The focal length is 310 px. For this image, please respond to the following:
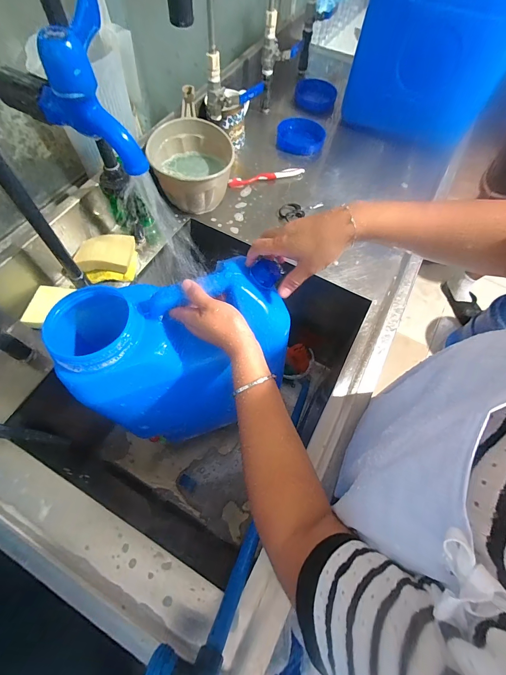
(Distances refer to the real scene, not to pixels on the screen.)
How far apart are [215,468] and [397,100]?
101.1 centimetres

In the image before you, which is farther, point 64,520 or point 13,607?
point 13,607

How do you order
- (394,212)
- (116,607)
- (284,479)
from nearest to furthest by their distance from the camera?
(284,479) < (394,212) < (116,607)

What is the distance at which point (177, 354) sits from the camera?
421 mm

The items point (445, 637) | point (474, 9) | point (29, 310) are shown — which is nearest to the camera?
point (445, 637)

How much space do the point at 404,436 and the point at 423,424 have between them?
1.9cm

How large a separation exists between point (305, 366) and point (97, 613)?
66.0 centimetres

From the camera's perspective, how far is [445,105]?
2.455 ft

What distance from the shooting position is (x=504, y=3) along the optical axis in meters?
0.600

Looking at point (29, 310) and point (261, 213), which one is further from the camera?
point (261, 213)

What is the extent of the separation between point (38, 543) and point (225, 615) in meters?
0.264

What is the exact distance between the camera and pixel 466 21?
608mm

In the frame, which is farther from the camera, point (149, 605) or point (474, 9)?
point (474, 9)

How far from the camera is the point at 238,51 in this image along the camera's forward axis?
2.891 ft

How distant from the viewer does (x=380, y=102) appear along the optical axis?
0.753 m

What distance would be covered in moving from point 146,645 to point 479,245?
600 mm

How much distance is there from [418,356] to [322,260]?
1379mm

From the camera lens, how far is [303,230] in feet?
1.194

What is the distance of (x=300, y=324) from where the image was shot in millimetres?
904

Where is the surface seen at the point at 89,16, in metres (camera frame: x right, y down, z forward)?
(-0.112, -0.219, 0.209)

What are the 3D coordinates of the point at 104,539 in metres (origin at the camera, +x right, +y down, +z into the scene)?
(-0.201, 0.272, 0.413)

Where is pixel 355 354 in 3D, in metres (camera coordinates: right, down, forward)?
(0.186, 0.031, 0.555)

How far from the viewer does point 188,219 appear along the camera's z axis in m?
0.669
